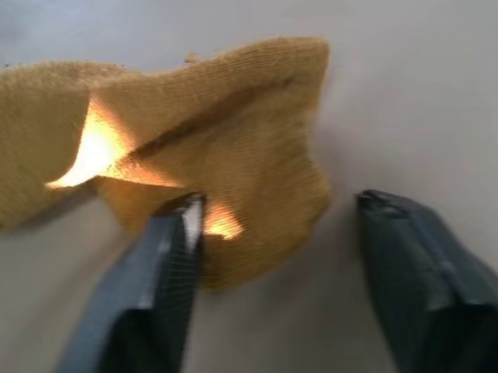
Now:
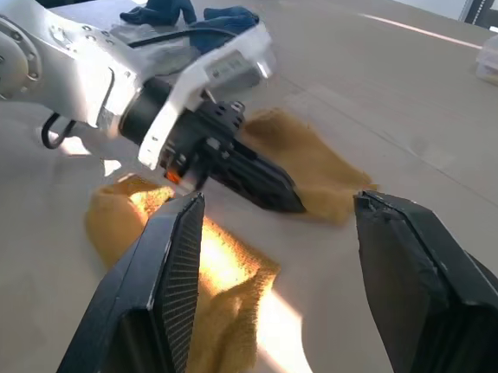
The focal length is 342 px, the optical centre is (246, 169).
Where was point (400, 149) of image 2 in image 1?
out of view
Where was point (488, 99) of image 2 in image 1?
out of view
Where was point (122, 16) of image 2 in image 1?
out of view
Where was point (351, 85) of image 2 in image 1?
out of view
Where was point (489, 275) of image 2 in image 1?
on the gripper
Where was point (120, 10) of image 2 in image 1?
out of view
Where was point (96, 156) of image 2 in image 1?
out of view
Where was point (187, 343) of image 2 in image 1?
on the gripper
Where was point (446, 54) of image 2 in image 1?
out of view
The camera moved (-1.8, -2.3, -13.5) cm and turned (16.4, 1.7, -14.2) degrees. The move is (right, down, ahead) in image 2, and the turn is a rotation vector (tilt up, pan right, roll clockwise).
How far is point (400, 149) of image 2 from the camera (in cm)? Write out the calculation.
Same point in image 1: out of view, so can't triangulate
Depth by eye ≈ 32.7 cm
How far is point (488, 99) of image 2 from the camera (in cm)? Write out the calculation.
Same point in image 1: out of view, so can't triangulate
Depth by eye ≈ 39.9 cm
